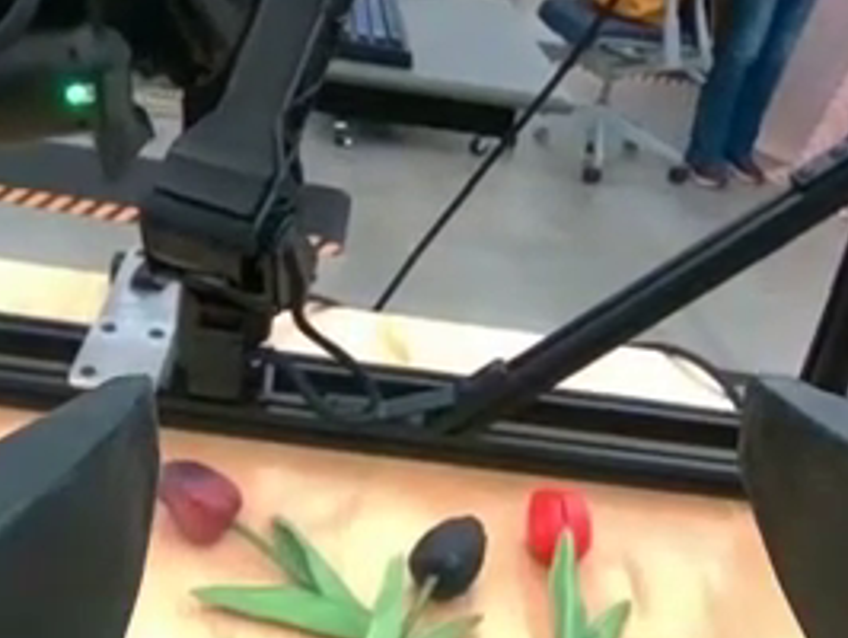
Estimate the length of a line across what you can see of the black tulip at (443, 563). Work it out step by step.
Actual size ≈ 3.9 cm
Edges: (423, 584), (479, 528)
Size in pixels = sqrt((479 - 423)^2 + (584 - 528)^2) = 79 px
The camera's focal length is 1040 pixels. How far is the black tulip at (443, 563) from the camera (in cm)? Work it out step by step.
Distance from the camera = focal length * actual size / size in pixels = 1040 * 3.9 / 79 = 51.3 cm
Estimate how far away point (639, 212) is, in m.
3.46
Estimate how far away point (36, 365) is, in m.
0.62
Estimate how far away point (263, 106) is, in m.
0.53
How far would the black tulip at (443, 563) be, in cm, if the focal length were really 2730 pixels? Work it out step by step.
Distance from the camera = focal length * actual size / size in pixels = 2730 * 3.9 / 79 = 134.8 cm
